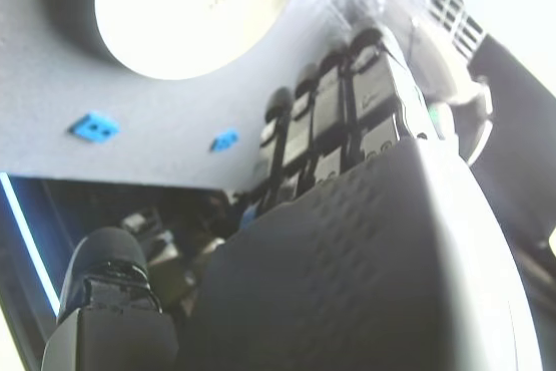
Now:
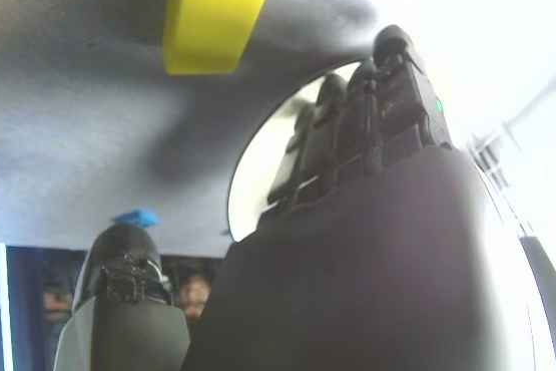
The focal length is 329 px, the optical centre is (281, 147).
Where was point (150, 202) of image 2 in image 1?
[74, 91]
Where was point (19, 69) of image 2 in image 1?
out of view
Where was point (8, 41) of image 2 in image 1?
out of view
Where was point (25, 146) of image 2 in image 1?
out of view
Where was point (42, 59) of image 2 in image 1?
out of view
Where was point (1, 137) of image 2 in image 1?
out of view
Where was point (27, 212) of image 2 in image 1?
out of view
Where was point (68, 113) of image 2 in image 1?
out of view
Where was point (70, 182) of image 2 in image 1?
out of view
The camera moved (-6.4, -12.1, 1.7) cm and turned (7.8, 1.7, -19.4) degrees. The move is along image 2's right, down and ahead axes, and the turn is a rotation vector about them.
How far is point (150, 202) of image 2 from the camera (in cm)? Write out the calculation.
Match in image 1: (74, 91)
Lens distortion: small
Corrected for the turn = (74, 91) rotated by (-7.8, -1.7, 19.4) degrees = (89, 69)
Shift in y = 69 - 202 = -133 px
Pixels from centre = 69 - 147 = -78 px
Depth = (focal length * move down - pixels from centre * move ahead) / shift = (329 * (-12.1) - (-78) * 1.7) / (-133) = (-3980.9 - (-132.6)) / (-133) = -3848.3 / (-133) = 28.9 cm
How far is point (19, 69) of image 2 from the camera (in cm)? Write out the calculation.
Match in image 1: out of view, so can't triangulate
Depth: about 13.1 cm
